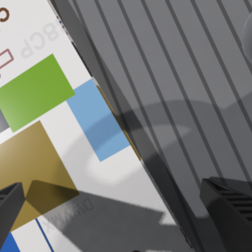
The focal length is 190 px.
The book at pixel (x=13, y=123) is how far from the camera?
approximately 3.9 inches

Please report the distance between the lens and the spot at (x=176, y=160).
approximately 4.1 inches

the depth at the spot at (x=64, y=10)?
approximately 4.3 inches

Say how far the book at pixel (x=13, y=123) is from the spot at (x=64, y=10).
approximately 2.8 inches

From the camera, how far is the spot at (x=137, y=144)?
approximately 4.2 inches

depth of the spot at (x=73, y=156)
approximately 3.8 inches

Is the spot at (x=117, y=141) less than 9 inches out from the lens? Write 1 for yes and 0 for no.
1

